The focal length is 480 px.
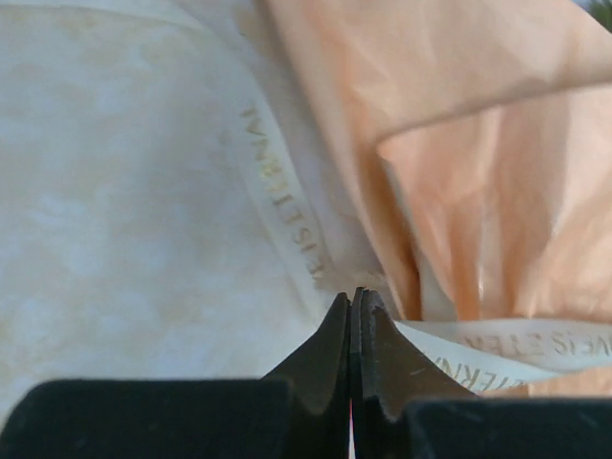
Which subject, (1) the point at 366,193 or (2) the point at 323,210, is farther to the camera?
(2) the point at 323,210

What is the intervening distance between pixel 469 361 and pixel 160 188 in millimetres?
152

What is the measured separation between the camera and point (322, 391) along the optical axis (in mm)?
75

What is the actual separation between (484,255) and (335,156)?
7.7 centimetres

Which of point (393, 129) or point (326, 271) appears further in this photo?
point (326, 271)

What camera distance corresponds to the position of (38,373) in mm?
223

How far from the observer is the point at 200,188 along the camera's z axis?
0.738ft

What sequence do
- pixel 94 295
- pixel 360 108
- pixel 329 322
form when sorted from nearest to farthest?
1. pixel 329 322
2. pixel 360 108
3. pixel 94 295

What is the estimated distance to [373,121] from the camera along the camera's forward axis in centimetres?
20.3

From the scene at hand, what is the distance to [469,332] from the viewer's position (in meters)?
0.189

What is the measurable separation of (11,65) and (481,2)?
0.189m

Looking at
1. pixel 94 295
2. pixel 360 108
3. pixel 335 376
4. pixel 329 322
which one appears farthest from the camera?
pixel 94 295

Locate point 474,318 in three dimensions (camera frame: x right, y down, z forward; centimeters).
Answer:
(7.5, 3.9, 20.4)

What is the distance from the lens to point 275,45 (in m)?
0.223

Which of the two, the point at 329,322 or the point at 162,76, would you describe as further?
the point at 162,76

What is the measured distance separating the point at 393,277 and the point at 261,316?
69 millimetres

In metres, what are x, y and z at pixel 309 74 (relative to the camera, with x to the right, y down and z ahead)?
(0.002, -0.063, 0.197)

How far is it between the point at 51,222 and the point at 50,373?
0.222ft

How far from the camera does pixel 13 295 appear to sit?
0.713 ft

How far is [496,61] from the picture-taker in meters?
0.183

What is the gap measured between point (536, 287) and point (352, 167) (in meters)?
0.092

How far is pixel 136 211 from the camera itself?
22.2cm

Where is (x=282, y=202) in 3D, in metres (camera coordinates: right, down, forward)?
(-0.010, -0.013, 0.232)
